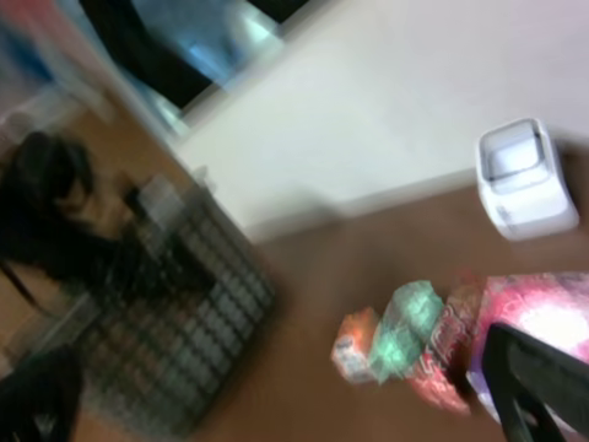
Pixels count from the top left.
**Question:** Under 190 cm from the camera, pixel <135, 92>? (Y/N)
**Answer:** Y

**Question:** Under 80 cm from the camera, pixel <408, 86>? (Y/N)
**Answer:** Y

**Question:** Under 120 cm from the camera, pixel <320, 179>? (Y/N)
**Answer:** Y

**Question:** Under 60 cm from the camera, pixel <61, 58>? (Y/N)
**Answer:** N

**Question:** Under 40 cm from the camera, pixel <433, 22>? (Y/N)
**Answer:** N

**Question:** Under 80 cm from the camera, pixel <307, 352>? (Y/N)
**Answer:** Y

